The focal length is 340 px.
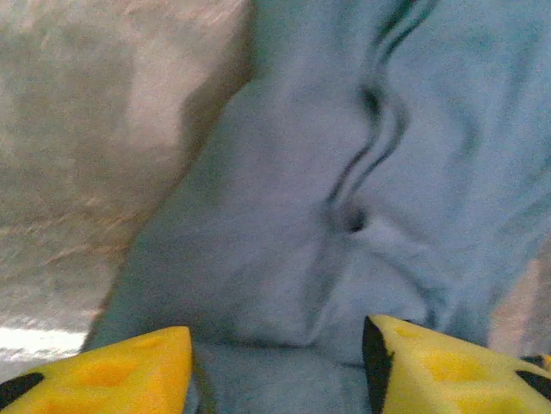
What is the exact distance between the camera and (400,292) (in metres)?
0.177

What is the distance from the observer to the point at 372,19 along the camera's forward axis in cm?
12.5

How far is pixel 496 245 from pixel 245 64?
0.669 feet

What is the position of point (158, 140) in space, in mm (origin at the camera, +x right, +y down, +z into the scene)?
(-35, -21, 104)

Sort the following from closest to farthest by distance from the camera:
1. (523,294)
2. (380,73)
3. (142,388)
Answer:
(142,388) → (380,73) → (523,294)

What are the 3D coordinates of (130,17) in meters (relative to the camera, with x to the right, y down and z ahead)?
(-0.038, -0.051, 0.090)

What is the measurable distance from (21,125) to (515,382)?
0.401ft

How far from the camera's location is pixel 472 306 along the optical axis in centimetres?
21.4

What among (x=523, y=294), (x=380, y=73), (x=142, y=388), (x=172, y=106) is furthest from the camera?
(x=523, y=294)

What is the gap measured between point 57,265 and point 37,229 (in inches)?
0.49

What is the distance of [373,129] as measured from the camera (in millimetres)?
138

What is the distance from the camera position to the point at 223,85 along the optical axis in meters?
0.108

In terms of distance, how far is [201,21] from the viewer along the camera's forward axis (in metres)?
0.099

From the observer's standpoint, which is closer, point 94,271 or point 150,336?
point 150,336

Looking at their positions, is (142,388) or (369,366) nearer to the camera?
(142,388)

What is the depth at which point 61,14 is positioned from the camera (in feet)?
0.273

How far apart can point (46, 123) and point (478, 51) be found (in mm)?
173

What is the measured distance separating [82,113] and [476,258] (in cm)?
22.4

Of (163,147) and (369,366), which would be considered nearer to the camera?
(369,366)

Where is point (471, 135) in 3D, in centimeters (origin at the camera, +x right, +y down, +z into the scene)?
(9.9, -3.6, 16.6)

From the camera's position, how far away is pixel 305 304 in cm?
15.6

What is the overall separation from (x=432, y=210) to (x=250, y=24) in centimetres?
13.1

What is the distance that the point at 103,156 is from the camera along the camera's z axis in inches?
3.86
